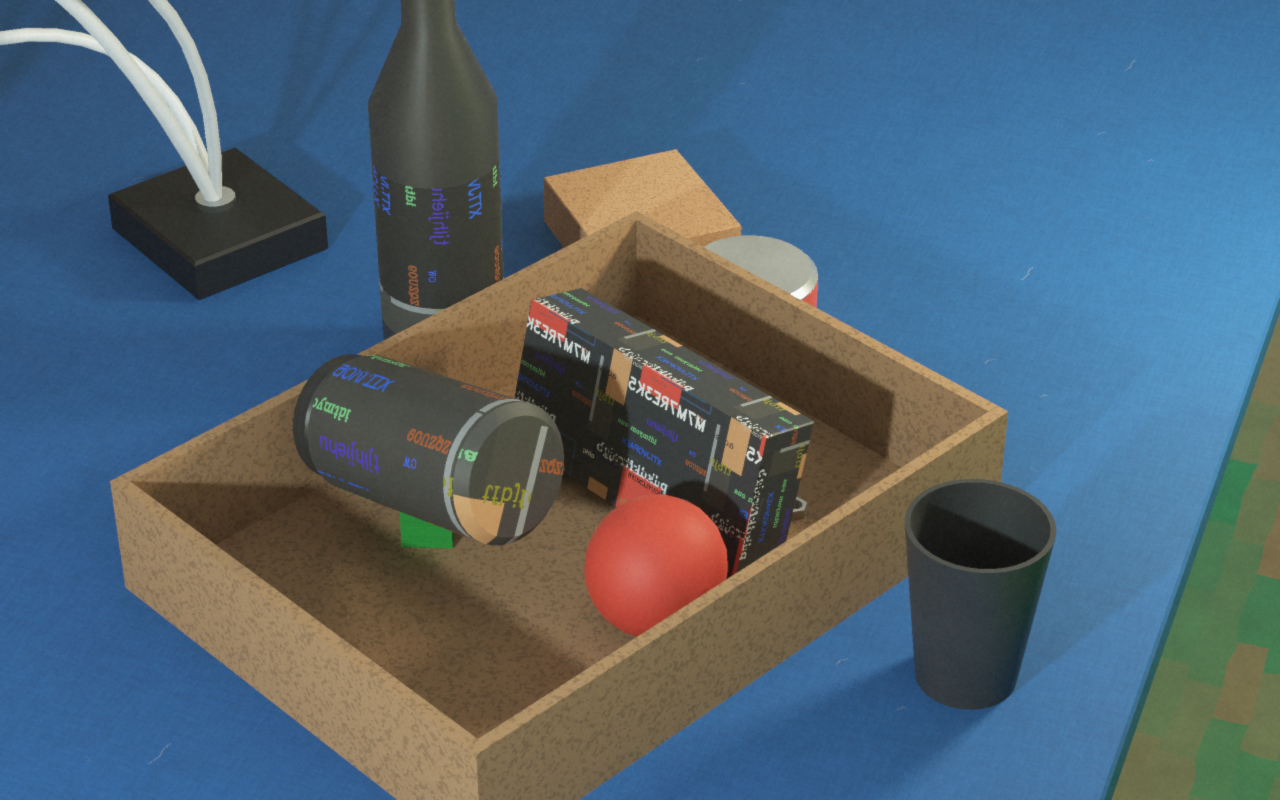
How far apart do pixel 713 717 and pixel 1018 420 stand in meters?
0.328

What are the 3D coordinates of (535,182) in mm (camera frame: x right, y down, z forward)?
(-72, -151, 1848)

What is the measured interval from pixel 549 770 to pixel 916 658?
217 millimetres

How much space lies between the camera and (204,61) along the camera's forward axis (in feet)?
6.525

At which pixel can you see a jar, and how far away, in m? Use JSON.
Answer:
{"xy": [430, 446], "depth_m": 1.409}

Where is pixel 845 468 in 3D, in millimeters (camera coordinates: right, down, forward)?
(122, 41, 1577)

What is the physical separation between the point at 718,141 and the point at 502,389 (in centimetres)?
33.9

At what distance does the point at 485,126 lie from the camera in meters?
1.548

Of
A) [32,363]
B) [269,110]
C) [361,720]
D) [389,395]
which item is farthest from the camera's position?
[269,110]

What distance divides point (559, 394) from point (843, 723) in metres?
0.273

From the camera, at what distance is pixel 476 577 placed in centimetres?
149.5

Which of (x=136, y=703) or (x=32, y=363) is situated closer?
(x=136, y=703)

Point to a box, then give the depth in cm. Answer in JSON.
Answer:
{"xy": [662, 421], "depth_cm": 149.1}

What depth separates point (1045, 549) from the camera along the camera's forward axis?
1.356 meters

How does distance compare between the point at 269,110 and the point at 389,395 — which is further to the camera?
the point at 269,110

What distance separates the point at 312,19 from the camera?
204.3cm

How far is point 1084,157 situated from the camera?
6.157 ft

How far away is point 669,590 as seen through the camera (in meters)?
1.405

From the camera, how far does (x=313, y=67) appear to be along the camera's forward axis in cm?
198.2
